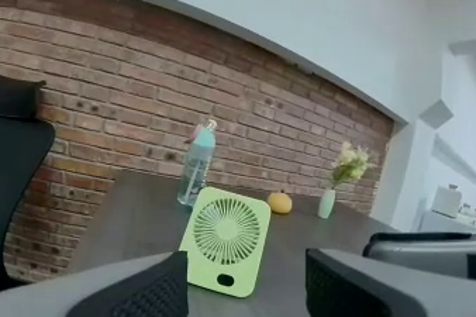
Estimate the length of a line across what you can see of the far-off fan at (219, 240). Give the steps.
Real span ≈ 13.2 cm
Endpoints: (185, 232), (262, 251)
Apparent span = √((262 − 185)² + (251 − 232)²) = 79 px
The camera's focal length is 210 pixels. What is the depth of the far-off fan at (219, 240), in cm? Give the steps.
Distance = focal length × real span ÷ apparent span = 210 × 13.2 ÷ 79 = 35.1 cm
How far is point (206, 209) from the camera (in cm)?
35.5
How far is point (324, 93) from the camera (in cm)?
117.2
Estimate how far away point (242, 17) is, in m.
0.77
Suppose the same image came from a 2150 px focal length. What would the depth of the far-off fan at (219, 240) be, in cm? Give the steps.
Distance = focal length × real span ÷ apparent span = 2150 × 13.2 ÷ 79 = 359.2 cm
